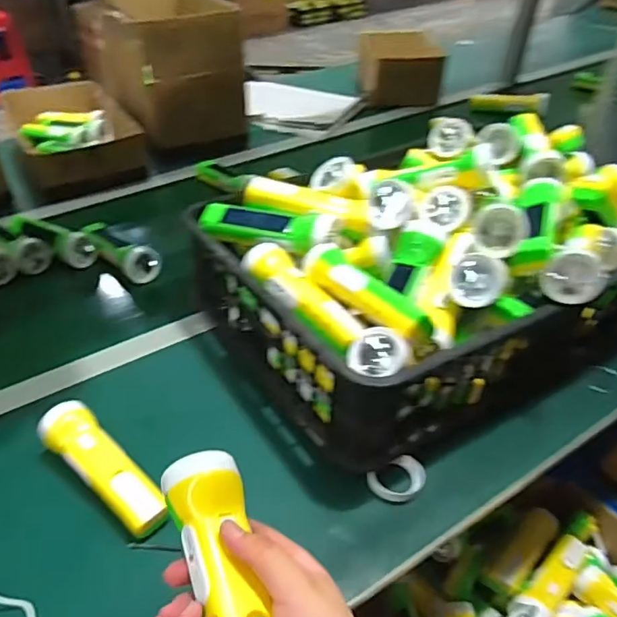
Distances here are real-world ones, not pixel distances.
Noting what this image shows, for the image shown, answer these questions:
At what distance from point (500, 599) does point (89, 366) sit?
65.2 centimetres

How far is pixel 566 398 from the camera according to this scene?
687mm

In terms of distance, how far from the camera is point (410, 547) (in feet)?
1.686

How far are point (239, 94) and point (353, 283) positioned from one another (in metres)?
0.769

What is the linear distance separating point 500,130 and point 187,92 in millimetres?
636

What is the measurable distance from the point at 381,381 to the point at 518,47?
56.51 inches

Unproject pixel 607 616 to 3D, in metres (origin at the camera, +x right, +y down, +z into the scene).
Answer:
(0.407, 0.425, 0.716)

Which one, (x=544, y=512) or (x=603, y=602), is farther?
(x=544, y=512)

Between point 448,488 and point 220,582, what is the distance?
35.6 cm

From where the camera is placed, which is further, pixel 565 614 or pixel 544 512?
pixel 544 512

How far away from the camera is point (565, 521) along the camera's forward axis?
2.725 ft

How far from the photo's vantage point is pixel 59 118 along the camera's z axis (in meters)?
1.220

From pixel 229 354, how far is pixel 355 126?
2.764 ft

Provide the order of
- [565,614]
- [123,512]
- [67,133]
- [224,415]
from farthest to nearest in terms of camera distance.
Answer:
[67,133] > [565,614] > [224,415] > [123,512]

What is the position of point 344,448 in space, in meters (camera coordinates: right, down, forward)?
(0.035, 0.148, 0.543)

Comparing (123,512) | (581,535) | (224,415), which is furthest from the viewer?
(581,535)

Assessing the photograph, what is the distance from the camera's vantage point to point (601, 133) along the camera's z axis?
0.971 metres

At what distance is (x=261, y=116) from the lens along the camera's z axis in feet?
4.326

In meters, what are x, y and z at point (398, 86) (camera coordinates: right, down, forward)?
(0.207, -0.522, 1.386)

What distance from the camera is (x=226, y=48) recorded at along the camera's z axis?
1117mm

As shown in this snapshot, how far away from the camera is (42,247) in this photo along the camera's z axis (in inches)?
33.14

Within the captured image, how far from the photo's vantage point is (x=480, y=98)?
1444mm

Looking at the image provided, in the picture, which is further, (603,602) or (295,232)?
(603,602)
